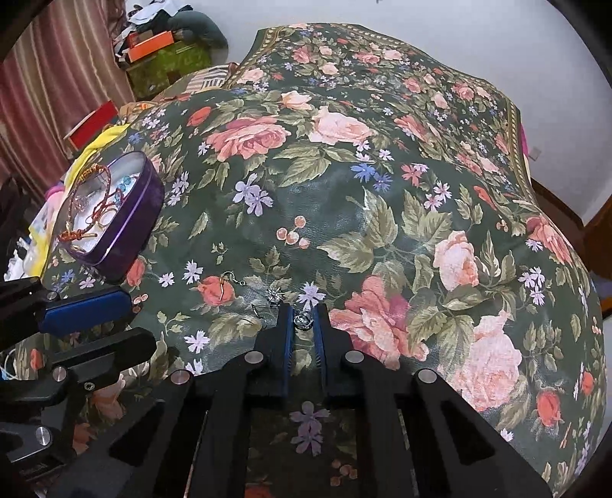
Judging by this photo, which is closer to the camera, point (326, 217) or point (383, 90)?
point (326, 217)

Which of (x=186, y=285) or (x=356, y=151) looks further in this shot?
(x=356, y=151)

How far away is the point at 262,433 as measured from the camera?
9.0cm

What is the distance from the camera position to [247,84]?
1.201 feet

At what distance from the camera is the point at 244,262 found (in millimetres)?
135

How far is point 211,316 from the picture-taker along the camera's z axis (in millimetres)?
122

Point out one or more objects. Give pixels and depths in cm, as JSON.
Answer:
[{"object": "small silver sparkly earring", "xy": [303, 318], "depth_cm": 12.2}, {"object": "matching silver earring", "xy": [274, 294], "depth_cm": 12.9}, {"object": "thin hook earring", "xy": [222, 291], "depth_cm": 13.1}, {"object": "dark green floral cloth", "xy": [344, 161], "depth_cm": 14.6}]

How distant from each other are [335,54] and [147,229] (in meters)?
0.567

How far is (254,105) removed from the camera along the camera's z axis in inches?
7.15

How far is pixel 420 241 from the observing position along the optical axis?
0.123 meters

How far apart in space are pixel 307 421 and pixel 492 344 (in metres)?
0.101

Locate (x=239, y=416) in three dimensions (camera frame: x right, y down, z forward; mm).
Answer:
(-16, 45, 53)

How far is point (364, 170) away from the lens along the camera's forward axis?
13.3cm

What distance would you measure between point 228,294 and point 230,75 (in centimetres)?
94.9

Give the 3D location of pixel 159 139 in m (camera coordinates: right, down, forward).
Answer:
(-0.148, -0.121, 0.200)

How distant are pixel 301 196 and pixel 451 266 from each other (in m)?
0.097

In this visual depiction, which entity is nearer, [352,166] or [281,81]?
[352,166]

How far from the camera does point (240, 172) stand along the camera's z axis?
142mm
